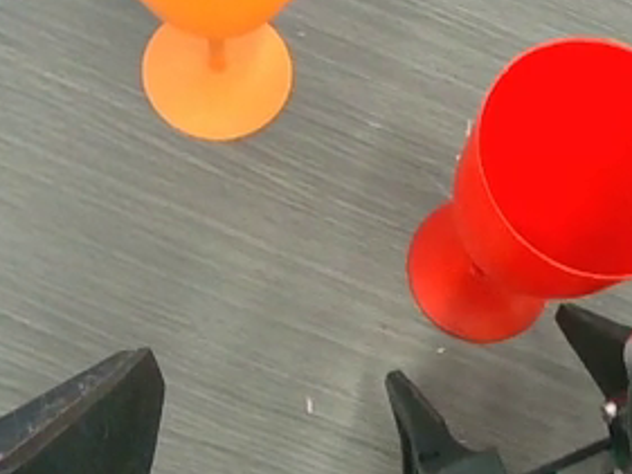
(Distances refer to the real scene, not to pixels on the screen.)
I'd like to know the distance between pixel 194,353 and pixel 471,219.
Answer: Estimated: 171 mm.
So how far away from us is pixel 194,214 in this picture?
Answer: Close to 438 mm.
From this vantage point, how far off is pixel 453,351?
Answer: Depth: 428 mm.
What is the true 3D distance from pixel 194,214 to pixel 37,61?
Answer: That's roughly 110 mm.
What's the camera depth reading for pixel 471,219?
Answer: Pixel 471,219 sits about 303 mm away.
What distance separates pixel 563,344 from the camera?
Answer: Maybe 433 mm.
Pixel 37,61 — depth?
Answer: Its depth is about 455 mm.
I'd like to know which is nearer the camera: pixel 194,353 or pixel 565,3.
Answer: Pixel 194,353 sits closer.
